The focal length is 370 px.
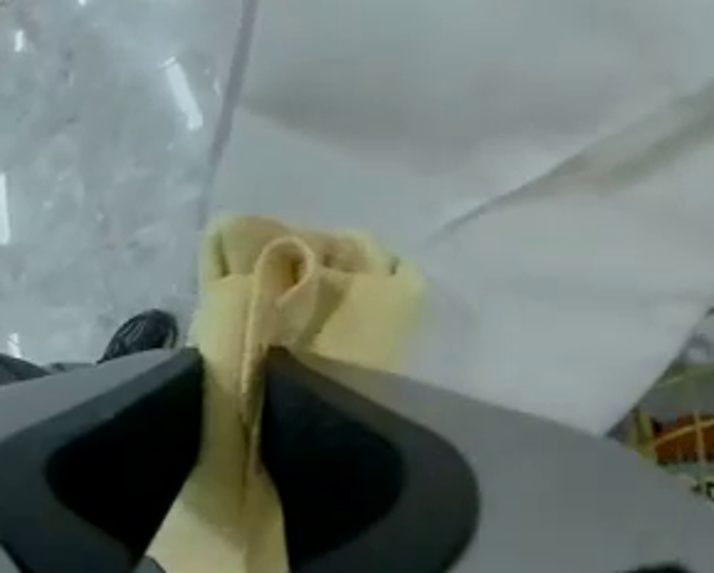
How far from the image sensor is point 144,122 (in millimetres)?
741

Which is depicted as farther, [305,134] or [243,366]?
[305,134]

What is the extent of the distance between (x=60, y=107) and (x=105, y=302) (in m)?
0.62

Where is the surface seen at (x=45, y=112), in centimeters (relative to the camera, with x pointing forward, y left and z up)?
(75.0, 89.6, 46.8)

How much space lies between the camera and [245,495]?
110 millimetres

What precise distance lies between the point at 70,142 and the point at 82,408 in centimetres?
104.4

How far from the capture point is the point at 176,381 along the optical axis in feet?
0.28

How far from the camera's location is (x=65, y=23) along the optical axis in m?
0.78

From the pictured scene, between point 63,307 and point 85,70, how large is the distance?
0.71 meters

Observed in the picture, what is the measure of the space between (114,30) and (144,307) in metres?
0.86

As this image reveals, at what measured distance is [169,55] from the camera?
757 mm

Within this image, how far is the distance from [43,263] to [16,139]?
1.484 ft

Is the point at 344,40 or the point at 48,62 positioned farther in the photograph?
the point at 48,62

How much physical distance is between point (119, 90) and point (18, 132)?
1.296ft

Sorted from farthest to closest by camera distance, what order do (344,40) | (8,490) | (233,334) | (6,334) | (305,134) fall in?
(6,334) → (305,134) → (344,40) → (233,334) → (8,490)

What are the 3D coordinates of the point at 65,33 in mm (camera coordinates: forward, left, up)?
(778, 938, 803)

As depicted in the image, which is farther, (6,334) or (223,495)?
(6,334)

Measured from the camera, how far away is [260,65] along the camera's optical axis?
17.3 centimetres

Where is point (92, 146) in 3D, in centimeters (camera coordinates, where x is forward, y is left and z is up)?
(73.8, 66.3, 32.8)

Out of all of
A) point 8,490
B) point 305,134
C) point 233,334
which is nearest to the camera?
point 8,490

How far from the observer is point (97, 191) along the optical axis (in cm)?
72.8

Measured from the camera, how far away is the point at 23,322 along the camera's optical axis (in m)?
0.69

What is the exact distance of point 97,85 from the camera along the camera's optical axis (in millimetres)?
756
